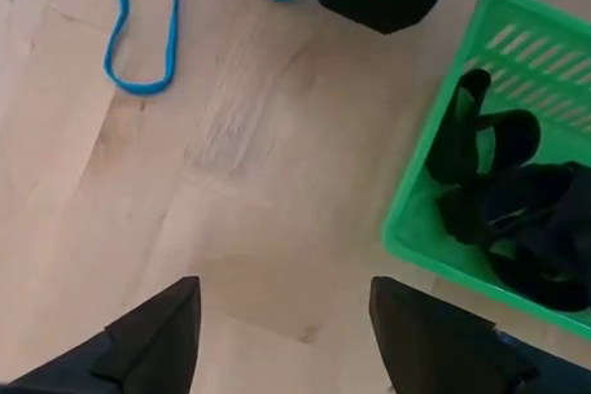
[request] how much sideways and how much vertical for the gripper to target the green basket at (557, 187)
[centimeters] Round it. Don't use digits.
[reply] Thirteen centimetres right and one centimetre up
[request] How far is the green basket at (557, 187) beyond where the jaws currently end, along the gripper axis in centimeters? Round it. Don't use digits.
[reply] Nine centimetres
